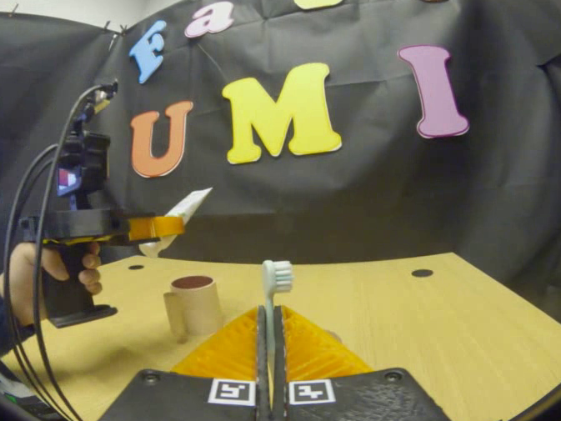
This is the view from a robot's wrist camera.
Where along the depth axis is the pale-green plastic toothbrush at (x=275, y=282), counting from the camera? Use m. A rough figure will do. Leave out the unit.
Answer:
0.14
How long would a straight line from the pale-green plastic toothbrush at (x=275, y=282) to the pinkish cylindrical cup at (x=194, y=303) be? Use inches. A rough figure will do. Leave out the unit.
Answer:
10
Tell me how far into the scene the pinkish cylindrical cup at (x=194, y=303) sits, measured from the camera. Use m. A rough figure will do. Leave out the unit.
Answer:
0.35
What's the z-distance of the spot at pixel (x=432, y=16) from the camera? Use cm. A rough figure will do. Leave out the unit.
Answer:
50
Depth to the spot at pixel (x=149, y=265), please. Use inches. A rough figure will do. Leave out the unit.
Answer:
31
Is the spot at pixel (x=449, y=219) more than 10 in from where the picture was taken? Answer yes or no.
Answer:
yes
